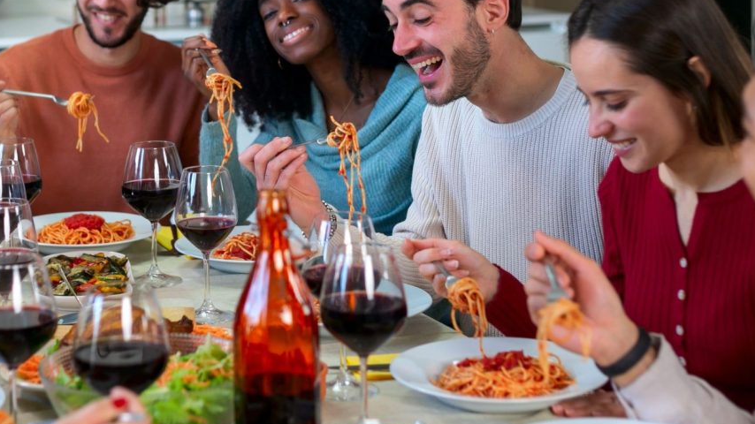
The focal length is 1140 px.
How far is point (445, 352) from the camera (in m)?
1.645
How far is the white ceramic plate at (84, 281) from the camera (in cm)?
203.7
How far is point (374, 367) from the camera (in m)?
1.753
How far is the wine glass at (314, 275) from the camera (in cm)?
174.3
